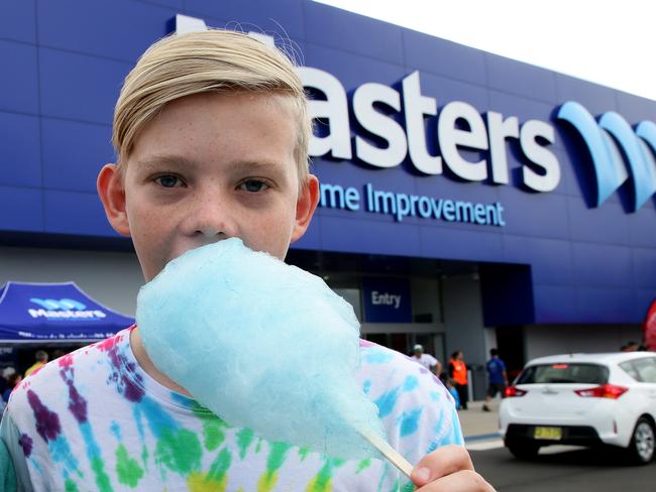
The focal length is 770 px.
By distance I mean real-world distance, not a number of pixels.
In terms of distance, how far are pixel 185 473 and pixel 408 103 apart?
17516 millimetres

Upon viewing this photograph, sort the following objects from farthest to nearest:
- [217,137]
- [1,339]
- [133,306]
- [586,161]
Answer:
[586,161] → [133,306] → [1,339] → [217,137]

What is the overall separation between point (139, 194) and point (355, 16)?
1720 cm

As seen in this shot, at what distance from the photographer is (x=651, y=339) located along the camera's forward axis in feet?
62.8

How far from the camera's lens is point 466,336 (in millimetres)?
22609

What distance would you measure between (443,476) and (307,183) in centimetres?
79

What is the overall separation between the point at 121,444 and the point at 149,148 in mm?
541

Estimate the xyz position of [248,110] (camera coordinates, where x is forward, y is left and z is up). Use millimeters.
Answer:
(1412, 145, 248)

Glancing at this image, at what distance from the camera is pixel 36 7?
12930 millimetres

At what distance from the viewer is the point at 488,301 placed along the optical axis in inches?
864

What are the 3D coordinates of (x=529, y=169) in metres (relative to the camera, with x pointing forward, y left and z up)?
(20.97, -5.45, 2.06)

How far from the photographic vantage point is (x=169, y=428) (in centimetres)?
141

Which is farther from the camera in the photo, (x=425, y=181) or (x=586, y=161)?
(x=586, y=161)

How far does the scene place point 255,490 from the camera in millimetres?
1400

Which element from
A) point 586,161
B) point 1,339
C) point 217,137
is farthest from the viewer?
point 586,161

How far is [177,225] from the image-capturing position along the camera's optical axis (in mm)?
1392

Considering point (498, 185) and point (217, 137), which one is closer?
point (217, 137)

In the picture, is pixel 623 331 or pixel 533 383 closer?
pixel 533 383

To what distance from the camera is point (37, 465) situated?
140 centimetres

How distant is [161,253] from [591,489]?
825 cm

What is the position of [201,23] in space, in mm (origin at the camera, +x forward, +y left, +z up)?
(14750, 2414, 4241)

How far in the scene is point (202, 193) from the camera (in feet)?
4.55

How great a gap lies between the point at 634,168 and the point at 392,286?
27.0ft
